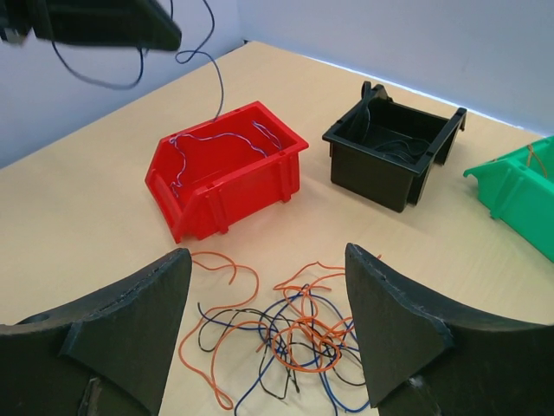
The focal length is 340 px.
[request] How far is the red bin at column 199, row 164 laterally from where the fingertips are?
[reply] From here, 99 mm left.
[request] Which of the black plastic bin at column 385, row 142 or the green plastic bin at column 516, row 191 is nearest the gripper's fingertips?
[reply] The green plastic bin.
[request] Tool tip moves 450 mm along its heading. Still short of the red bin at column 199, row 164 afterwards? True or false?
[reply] False.
